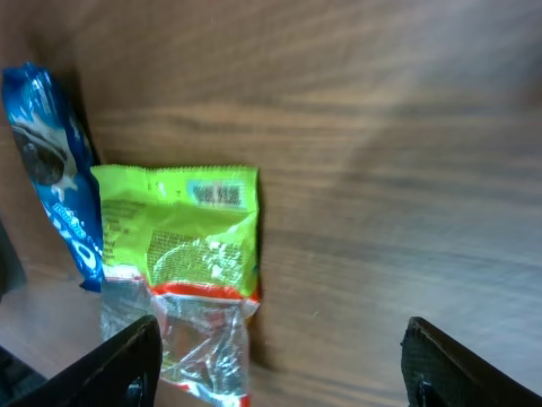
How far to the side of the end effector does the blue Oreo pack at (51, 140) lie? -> Left 16.0 cm.
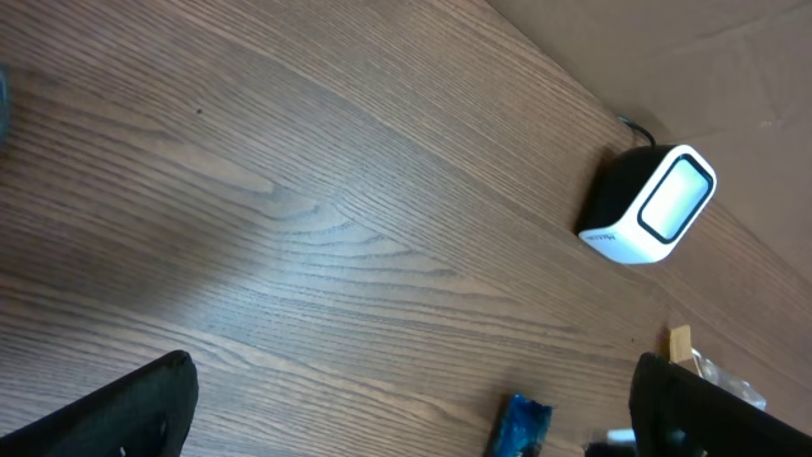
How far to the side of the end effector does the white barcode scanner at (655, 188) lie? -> Right 24.9 cm.
